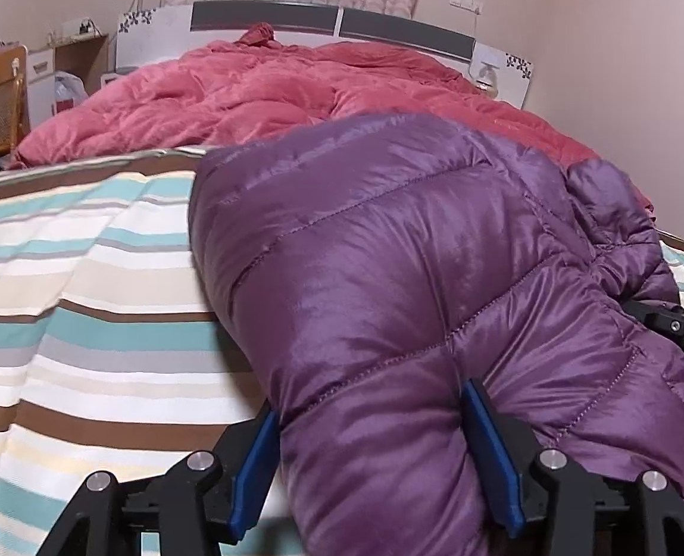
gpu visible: Nope.
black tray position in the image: Not in this picture.
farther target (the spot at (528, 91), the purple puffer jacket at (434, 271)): The spot at (528, 91).
